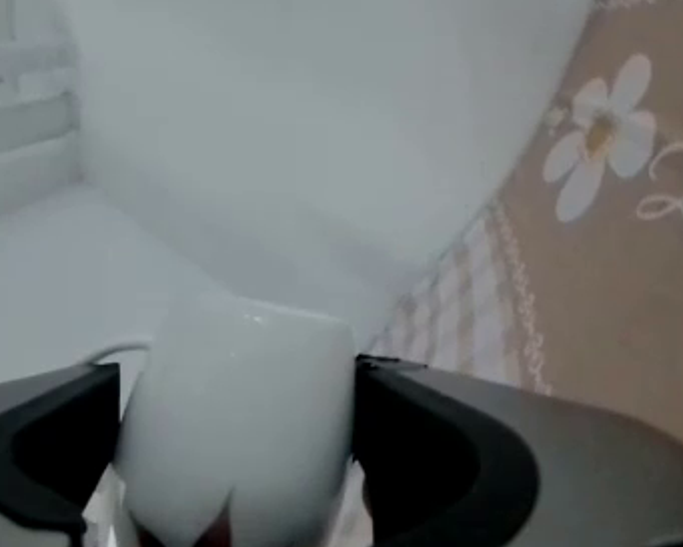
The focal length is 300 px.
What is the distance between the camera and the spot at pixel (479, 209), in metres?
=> 0.521 m
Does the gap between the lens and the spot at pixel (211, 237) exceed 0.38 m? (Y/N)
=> Y
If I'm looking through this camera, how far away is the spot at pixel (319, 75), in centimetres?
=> 45.1 cm
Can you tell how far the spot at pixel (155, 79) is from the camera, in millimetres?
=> 504 mm
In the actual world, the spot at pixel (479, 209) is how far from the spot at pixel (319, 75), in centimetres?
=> 35.5 cm
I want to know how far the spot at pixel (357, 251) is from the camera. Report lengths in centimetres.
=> 64.0 cm
